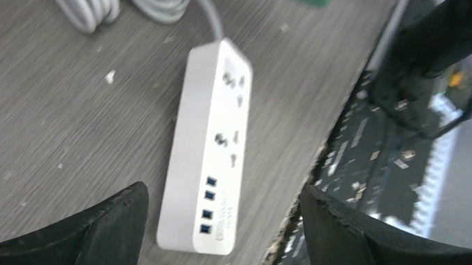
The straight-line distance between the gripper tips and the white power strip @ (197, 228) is 5.0 centimeters.
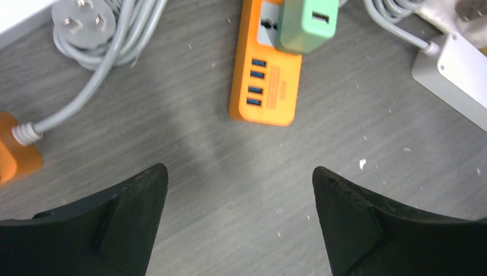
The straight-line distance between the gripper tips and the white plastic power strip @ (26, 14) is 17.1 centimeters.
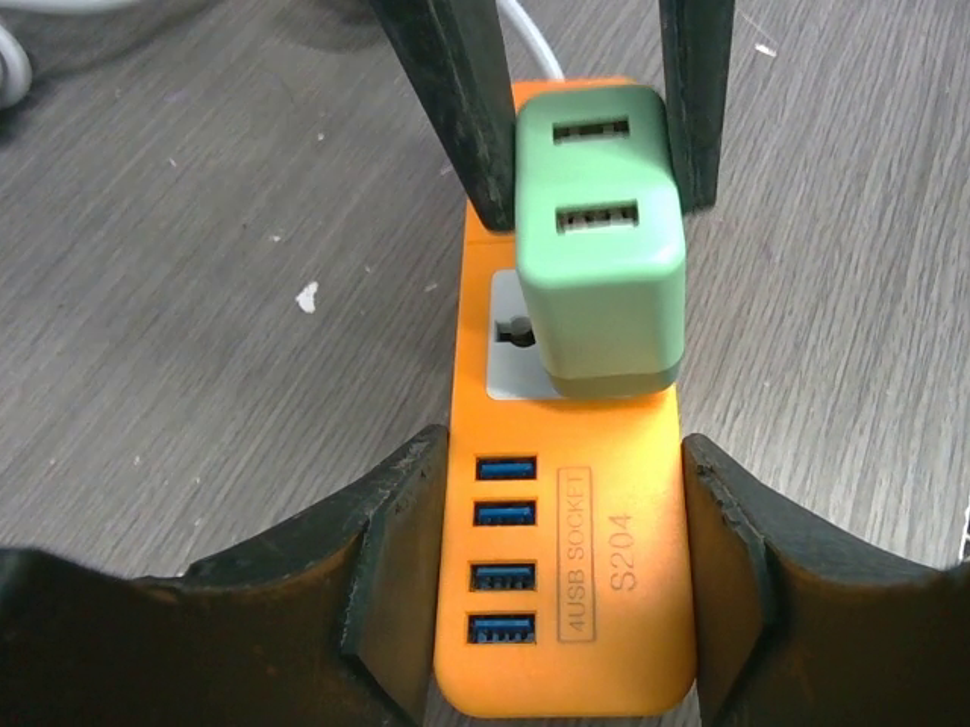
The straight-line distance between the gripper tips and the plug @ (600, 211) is 6.4 centimeters.
